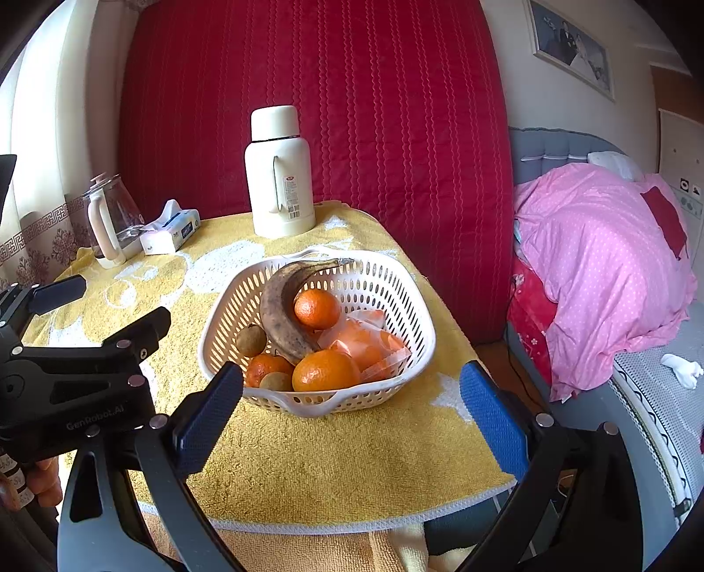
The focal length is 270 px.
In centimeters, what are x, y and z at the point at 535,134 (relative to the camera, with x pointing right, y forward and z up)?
(102.4, 103.8, 84.5)

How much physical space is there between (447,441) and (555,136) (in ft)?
5.718

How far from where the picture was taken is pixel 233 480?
144mm

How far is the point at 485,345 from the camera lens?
3.838ft

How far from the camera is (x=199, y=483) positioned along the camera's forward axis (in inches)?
5.36

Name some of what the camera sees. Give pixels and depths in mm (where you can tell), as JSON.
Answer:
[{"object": "pink duvet", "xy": [606, 263]}, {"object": "white plastic basket", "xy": [398, 281], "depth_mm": 247}, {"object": "browned banana", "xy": [279, 308], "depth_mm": 221}, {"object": "yellow towel-covered table", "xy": [307, 458], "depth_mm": 166}]

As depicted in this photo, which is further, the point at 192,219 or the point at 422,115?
the point at 422,115

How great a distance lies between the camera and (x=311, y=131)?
0.869m

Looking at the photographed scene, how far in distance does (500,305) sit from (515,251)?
0.265m

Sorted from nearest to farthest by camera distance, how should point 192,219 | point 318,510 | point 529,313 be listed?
point 318,510, point 192,219, point 529,313

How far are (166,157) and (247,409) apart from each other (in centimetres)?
112.5

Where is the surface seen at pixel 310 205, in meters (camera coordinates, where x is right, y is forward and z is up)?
(-0.074, 0.501, 0.160)

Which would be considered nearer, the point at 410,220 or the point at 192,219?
the point at 192,219

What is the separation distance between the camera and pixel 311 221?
0.513 metres

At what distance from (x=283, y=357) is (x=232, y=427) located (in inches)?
2.96

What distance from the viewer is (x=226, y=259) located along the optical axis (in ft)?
1.348

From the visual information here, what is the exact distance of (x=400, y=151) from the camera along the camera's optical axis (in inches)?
35.76

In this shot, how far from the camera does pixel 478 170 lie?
0.931 m
